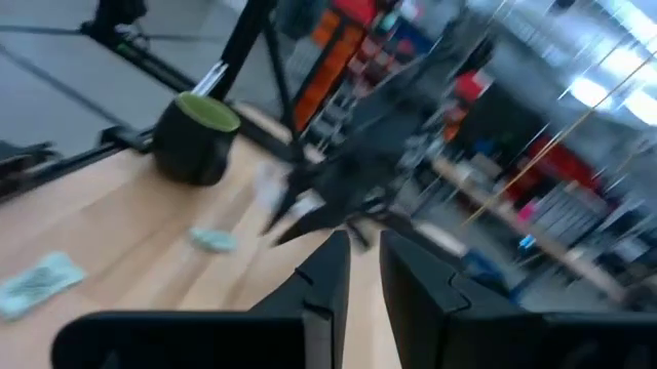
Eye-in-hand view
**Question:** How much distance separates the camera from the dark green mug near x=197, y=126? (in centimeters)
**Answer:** 42.5

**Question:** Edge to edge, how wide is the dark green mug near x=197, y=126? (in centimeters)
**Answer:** 9.7

